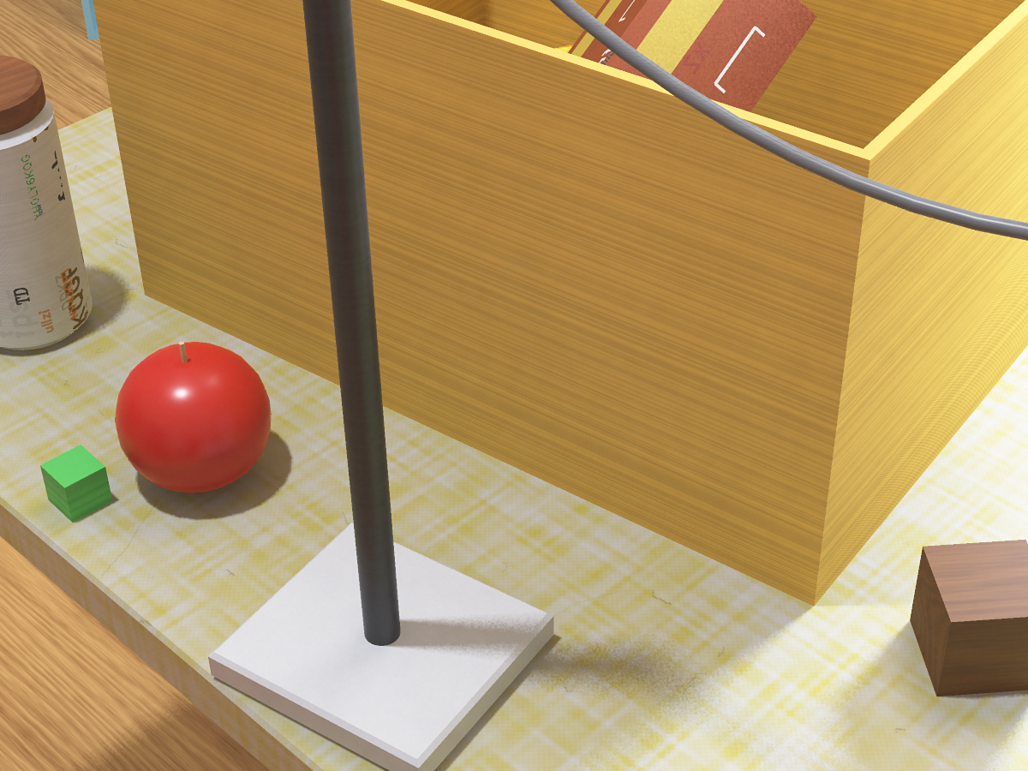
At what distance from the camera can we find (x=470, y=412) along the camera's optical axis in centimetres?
82.9

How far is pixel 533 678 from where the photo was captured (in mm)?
727

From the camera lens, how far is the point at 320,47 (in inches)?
21.87

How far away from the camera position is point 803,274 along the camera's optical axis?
66.5 cm

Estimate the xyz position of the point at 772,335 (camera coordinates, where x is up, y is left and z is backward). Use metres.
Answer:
(0.019, -0.100, -0.690)

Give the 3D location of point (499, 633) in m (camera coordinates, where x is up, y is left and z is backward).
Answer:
(-0.101, 0.006, -0.727)

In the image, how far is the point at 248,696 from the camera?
28.43 inches

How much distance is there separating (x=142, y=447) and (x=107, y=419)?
0.09m

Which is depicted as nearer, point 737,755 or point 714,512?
point 737,755

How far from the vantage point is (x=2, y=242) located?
86.0cm

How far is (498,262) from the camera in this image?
0.76m

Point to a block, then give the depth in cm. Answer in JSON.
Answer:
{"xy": [973, 616], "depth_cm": 69.2}

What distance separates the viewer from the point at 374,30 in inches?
28.93

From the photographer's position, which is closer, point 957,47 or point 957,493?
point 957,493

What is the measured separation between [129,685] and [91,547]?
2.543ft

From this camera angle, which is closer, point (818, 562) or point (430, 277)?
point (818, 562)

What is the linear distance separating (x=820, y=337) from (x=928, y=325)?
0.297 feet

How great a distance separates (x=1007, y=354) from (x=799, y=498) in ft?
0.65
